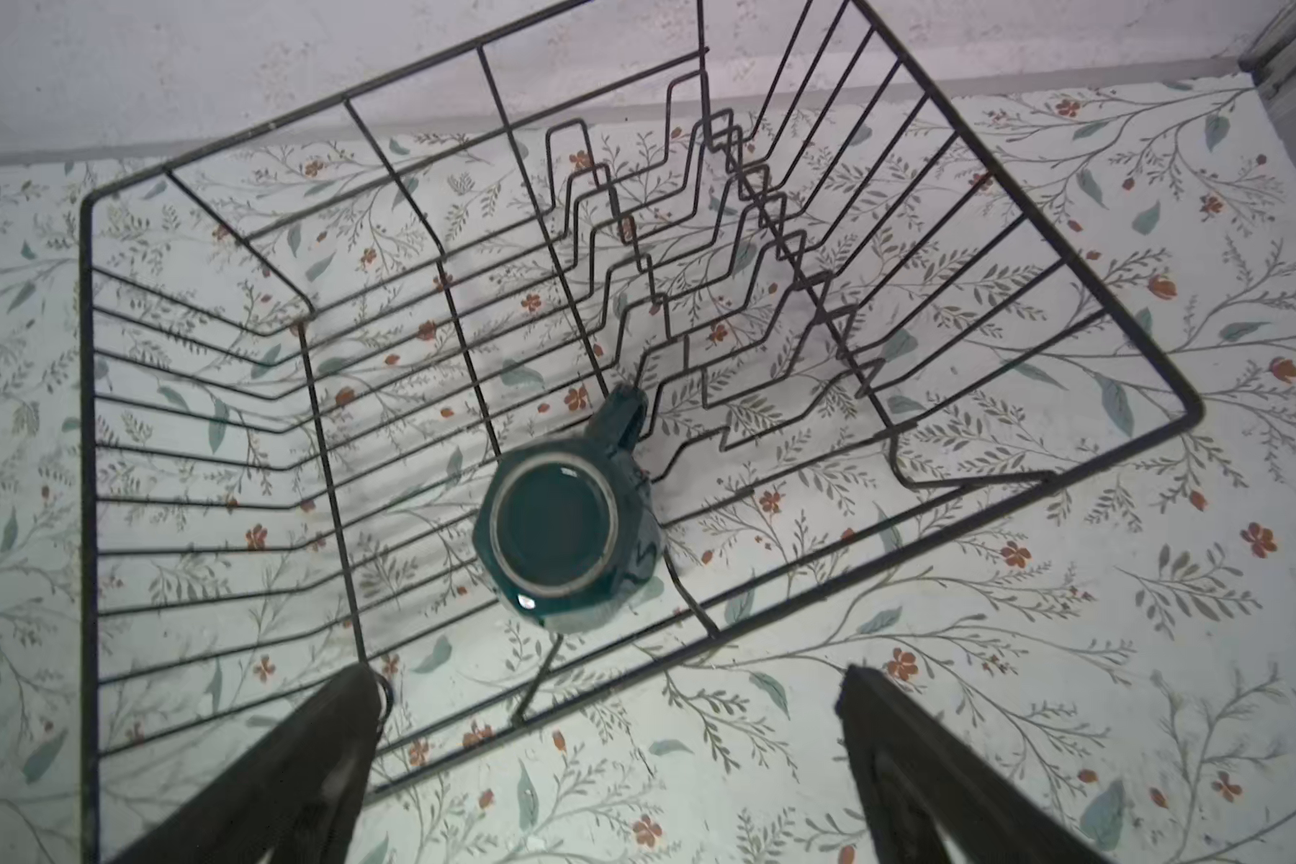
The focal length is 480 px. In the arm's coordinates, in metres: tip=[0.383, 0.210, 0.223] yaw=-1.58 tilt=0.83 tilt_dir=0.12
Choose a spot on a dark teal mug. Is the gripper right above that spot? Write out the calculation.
Dark teal mug: at (561, 538)
Going straight down, the gripper lands at: (658, 637)
Error right in the picture ≈ -0.025 m
Error up in the picture ≈ 0.038 m
Picture right, in the arm's axes = (cos(yaw), sin(yaw)) = (cos(-1.58), sin(-1.58)) = (-0.009, -1.000)
Picture up, in the arm's axes = (-sin(yaw), cos(yaw)) = (1.000, -0.009)
Move = error right * picture right + error up * picture up = -0.025 * (-0.009, -1.000) + 0.038 * (1.000, -0.009) = (0.038, 0.025) m
New position = tip + move = (0.383, 0.210) + (0.038, 0.025) = (0.421, 0.235) m
Distance to move = sqrt(0.038^2 + 0.025^2) = 0.045 m
Lined up (within 0.02 m)? 0.045 >= 0.02, so no
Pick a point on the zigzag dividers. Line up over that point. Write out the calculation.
Zigzag dividers: at (657, 263)
Going straight down, the gripper lands at: (658, 637)
Error right in the picture ≈ 0.010 m
Error up in the picture ≈ 0.242 m
Picture right, in the arm's axes = (cos(yaw), sin(yaw)) = (cos(-1.58), sin(-1.58)) = (-0.009, -1.000)
Picture up, in the arm's axes = (-sin(yaw), cos(yaw)) = (1.000, -0.009)
Move = error right * picture right + error up * picture up = 0.010 * (-0.009, -1.000) + 0.242 * (1.000, -0.009) = (0.242, -0.012) m
New position = tip + move = (0.383, 0.210) + (0.242, -0.012) = (0.625, 0.198) m
Distance to move = sqrt(0.242^2 + (-0.012)^2) = 0.242 m
Already lined up (within 0.02 m)? 0.242 >= 0.02, so no
